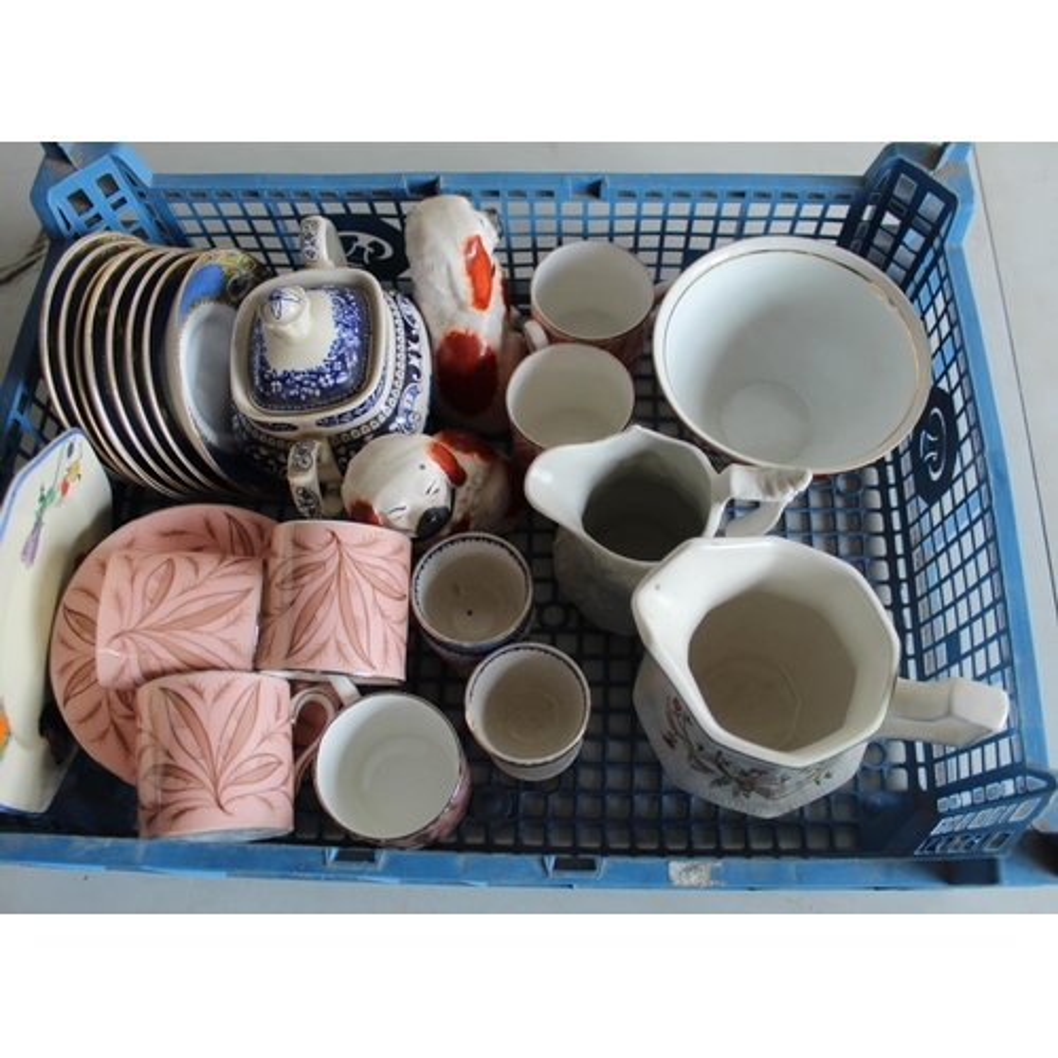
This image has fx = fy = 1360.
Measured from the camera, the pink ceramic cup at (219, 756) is 591 millimeters away.
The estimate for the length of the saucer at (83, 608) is 123 millimeters.
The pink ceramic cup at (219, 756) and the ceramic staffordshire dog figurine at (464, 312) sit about 253 millimeters from each other.
